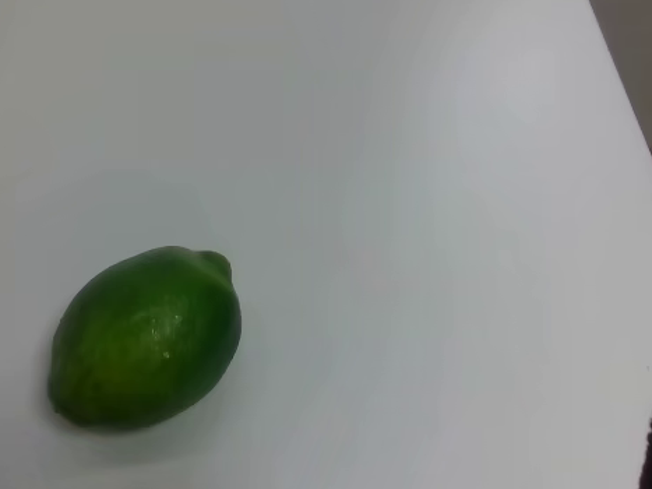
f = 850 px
> 17 cm of clearance, enough for the lime at (147, 336)? (yes/no)
yes
> Estimate depth: the lime at (147, 336). Tell me briefly.
In camera coordinates, the lime at (147, 336) has a depth of 33.5 cm.
